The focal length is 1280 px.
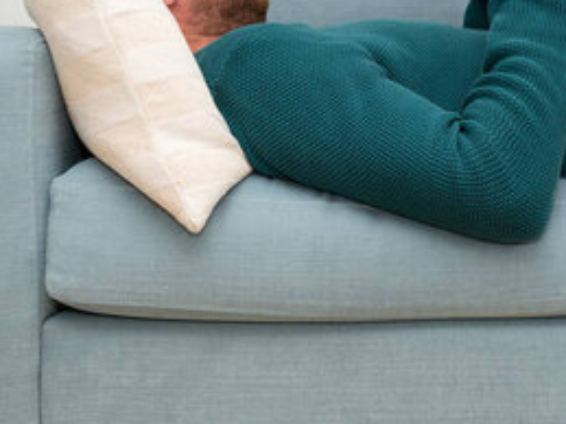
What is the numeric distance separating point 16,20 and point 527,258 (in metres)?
1.51

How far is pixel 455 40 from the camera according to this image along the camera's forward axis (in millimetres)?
1667

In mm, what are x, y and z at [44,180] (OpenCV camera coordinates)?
(-279, -38, 1501)

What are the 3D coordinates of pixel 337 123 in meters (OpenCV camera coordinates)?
(0.06, -0.10, 1.42)

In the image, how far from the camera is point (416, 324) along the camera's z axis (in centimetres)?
149

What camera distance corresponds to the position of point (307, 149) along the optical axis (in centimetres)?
146

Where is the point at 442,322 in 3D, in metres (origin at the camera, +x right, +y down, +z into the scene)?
(0.18, 0.13, 1.48)

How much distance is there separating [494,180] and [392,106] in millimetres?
143

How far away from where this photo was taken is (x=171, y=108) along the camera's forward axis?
1.48 m

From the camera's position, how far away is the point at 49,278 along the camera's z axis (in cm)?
148

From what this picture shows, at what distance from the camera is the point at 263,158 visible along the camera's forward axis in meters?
1.53

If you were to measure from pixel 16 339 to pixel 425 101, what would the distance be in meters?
0.55

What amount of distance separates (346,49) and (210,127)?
7.3 inches

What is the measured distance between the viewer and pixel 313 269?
1443mm

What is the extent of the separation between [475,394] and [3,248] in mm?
569

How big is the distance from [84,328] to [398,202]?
0.40 m

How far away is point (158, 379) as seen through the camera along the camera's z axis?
1.50 meters

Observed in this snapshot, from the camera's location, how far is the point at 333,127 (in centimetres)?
143
